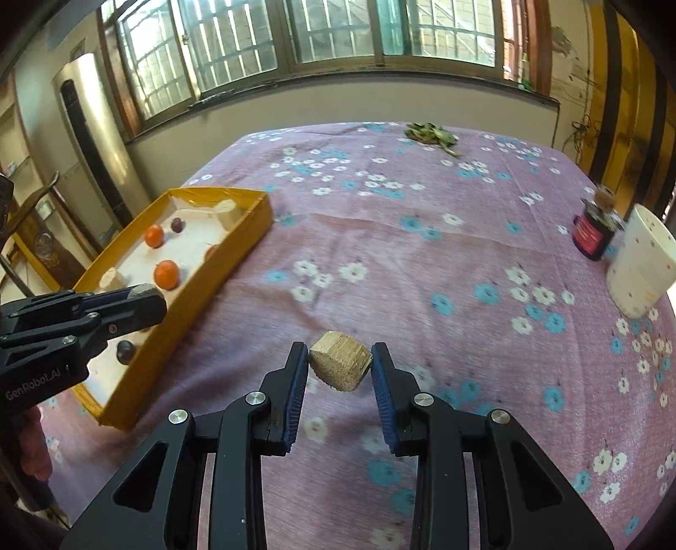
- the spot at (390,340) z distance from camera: 19.3 centimetres
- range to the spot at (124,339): 21.9 centimetres
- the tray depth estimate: 27.8 centimetres
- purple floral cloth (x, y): (422,262)
